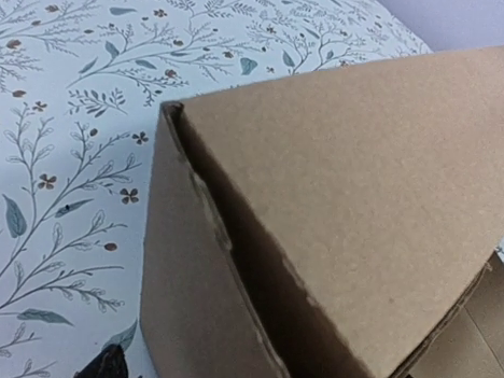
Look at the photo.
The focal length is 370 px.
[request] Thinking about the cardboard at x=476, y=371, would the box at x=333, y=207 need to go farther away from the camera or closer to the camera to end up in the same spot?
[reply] farther
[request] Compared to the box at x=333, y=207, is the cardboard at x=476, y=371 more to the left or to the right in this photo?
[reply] right
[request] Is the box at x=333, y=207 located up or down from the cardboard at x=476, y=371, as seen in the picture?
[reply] up
